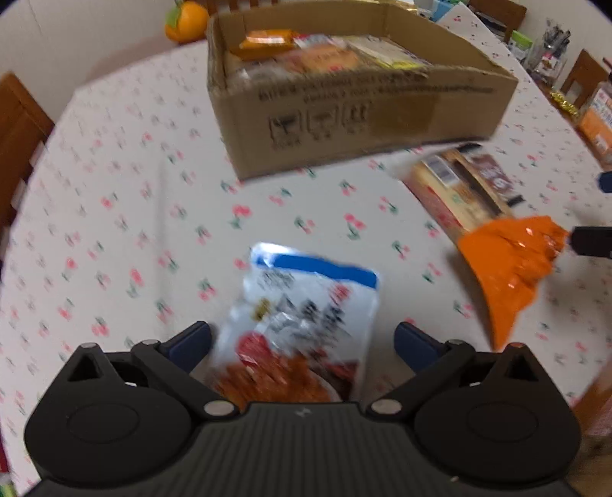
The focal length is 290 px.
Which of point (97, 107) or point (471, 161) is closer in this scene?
point (471, 161)

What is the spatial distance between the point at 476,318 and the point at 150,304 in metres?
0.202

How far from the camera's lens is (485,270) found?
0.449 ft

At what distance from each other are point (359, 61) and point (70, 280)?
30.8cm

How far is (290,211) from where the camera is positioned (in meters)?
0.186

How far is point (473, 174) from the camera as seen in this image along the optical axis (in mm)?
178

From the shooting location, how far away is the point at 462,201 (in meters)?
0.167

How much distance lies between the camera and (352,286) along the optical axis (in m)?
0.157

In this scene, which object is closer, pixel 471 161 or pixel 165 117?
pixel 471 161

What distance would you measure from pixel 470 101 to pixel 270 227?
187 millimetres

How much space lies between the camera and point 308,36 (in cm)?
26.7

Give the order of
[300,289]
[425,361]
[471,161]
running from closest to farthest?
1. [425,361]
2. [300,289]
3. [471,161]

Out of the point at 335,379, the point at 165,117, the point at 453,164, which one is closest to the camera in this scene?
the point at 335,379

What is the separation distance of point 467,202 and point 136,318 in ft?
0.748

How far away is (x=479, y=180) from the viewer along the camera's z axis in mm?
176

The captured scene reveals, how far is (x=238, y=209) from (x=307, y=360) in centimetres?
10.8

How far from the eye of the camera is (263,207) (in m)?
0.187

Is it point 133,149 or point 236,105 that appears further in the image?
point 133,149

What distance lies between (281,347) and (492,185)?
203mm

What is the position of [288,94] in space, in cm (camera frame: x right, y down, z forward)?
(-0.8, -9.2, 14.2)

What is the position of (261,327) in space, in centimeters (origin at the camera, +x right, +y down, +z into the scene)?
(-2.2, 3.8, 14.7)

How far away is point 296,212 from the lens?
0.186 metres

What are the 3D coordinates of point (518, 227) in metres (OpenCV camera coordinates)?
(0.143, -0.020, 0.149)
